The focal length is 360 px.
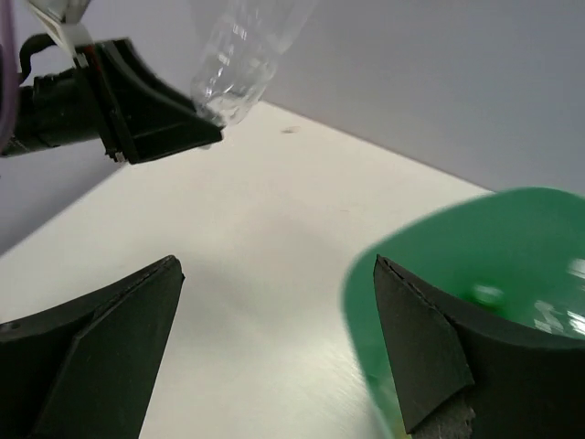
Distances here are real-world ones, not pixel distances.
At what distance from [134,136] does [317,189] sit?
402mm

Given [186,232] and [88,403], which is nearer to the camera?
[88,403]

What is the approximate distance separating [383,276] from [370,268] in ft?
0.42

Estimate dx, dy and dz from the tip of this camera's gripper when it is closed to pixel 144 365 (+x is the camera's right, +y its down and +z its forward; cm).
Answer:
(-4.1, 2.9, -3.5)

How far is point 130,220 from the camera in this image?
0.71 metres

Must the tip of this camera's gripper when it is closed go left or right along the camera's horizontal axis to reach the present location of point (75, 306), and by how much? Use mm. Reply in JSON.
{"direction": "left", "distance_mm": 50}

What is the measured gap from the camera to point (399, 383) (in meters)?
0.12

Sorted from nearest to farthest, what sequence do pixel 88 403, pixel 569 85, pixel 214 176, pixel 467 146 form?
pixel 88 403 → pixel 569 85 → pixel 467 146 → pixel 214 176

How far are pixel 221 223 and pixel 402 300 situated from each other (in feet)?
1.88

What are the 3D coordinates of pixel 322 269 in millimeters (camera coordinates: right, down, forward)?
(46, 69, 561)

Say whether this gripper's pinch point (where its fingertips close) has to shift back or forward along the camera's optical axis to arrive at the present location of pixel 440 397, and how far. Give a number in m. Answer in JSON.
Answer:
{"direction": "back", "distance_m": 0.065}

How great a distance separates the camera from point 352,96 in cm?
67.0

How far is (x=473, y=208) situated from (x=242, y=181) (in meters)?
0.51

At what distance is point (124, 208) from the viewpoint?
0.74 m

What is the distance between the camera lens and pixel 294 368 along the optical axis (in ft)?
1.56

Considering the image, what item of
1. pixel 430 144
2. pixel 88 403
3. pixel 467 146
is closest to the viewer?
pixel 88 403

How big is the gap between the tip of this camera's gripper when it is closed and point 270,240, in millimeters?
467

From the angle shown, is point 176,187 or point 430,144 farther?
point 176,187

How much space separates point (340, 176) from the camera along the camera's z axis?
26.51 inches

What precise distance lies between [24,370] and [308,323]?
0.47m

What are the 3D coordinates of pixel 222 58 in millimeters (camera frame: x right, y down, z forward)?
(-58, -139, 296)

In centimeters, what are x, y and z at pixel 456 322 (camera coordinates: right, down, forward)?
(3.8, 2.2, 8.2)

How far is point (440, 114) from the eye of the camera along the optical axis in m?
0.56

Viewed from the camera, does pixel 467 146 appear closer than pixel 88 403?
No

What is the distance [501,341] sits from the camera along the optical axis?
6.4 cm

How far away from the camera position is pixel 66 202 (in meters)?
0.80

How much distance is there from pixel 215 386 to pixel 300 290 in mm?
178
